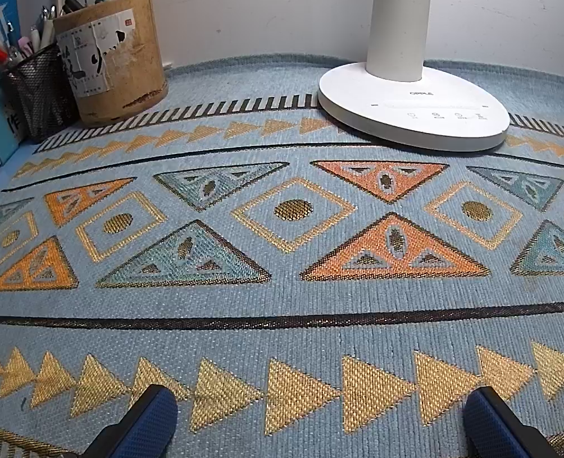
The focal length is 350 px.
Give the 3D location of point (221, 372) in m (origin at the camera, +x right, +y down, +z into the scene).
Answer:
(-0.023, 0.051, 0.115)

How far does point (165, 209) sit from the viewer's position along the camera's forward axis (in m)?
0.186

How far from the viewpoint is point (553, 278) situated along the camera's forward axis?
13.1 cm

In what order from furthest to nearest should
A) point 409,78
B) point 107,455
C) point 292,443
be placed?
point 409,78 → point 292,443 → point 107,455

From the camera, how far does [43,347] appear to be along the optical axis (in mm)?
127

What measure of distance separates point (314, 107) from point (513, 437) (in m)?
0.254

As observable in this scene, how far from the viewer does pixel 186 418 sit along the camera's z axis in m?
0.103

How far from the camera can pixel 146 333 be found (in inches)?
5.12

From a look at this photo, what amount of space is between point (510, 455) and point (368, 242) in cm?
11.1

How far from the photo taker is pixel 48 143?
0.294m

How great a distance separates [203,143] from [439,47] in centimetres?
26.8

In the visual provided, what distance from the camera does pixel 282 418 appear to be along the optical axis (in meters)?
0.101

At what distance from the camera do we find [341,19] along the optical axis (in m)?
0.303

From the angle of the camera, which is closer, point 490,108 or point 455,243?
point 455,243

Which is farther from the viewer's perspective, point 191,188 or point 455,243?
point 191,188

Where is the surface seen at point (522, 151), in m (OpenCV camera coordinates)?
(0.182, -0.069, 0.217)

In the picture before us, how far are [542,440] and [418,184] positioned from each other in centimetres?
15.3

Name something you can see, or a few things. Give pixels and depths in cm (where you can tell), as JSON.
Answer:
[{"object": "cork pot", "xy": [114, 55], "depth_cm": 25.0}, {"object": "black mesh pen cup", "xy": [36, 88]}]
